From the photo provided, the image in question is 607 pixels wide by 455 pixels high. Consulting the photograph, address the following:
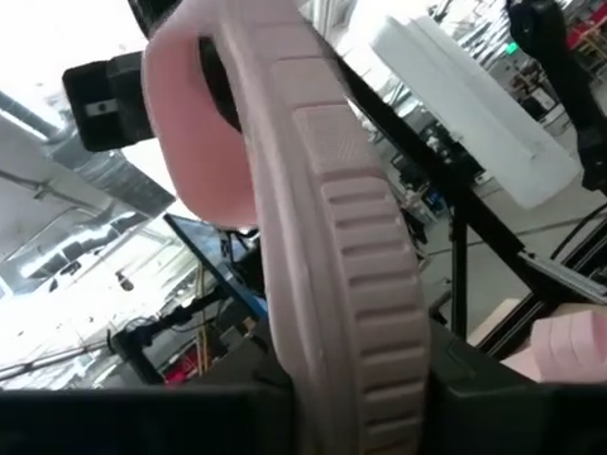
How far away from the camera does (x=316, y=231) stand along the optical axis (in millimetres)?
66

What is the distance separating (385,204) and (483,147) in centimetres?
348.0

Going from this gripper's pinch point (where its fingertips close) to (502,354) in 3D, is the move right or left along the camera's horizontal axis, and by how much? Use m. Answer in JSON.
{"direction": "right", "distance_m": 0.336}

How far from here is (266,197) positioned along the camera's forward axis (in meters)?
0.07

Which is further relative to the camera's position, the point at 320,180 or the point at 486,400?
the point at 320,180

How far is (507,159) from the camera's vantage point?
317.1cm

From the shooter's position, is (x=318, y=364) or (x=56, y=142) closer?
(x=318, y=364)

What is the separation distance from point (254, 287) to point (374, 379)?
0.56 meters

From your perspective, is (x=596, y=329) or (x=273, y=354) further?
(x=596, y=329)

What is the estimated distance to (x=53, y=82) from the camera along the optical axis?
8.475 ft

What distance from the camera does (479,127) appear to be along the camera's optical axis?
318.1cm

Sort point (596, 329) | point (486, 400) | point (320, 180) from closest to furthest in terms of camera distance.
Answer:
point (486, 400)
point (320, 180)
point (596, 329)

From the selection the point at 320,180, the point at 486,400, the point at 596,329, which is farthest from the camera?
the point at 596,329

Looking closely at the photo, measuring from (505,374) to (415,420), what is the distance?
1.5 centimetres

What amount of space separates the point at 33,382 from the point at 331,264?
4.31 metres

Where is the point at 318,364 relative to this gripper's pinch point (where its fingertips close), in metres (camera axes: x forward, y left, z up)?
(-0.048, 0.007, 0.000)

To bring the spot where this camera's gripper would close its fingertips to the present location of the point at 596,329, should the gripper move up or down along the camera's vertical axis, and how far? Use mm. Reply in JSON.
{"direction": "down", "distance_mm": 108}

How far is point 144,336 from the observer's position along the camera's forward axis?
3.391 feet

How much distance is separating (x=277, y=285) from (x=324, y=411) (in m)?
0.02

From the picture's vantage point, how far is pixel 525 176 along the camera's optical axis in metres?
3.17

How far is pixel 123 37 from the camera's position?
9.025 ft

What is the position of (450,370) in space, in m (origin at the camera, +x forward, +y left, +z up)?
(0.062, -0.023, -0.022)

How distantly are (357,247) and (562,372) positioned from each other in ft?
1.87

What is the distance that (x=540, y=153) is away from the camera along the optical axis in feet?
10.24

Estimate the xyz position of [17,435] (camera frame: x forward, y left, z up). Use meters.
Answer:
(0.035, 0.025, -0.018)

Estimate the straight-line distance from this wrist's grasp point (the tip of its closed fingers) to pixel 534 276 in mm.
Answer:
731

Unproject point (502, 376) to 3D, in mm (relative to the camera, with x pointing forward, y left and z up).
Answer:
(61, -30, -22)
